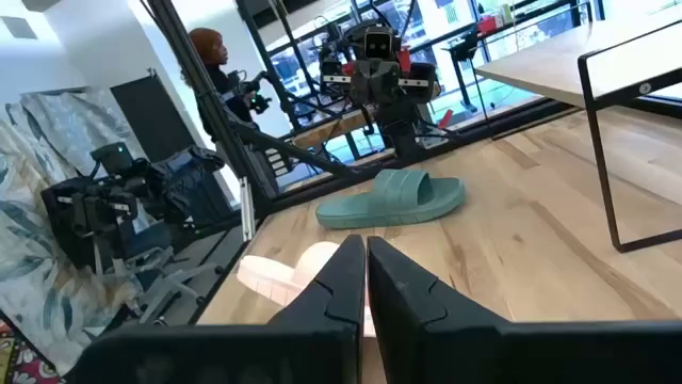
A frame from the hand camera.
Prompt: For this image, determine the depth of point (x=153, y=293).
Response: 2.89m

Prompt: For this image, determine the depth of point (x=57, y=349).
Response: 2.14m

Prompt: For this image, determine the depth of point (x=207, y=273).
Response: 2.87m

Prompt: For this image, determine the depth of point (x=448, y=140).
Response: 0.74m

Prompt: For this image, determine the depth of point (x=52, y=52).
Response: 3.19m

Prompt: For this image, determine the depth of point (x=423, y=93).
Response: 0.57m

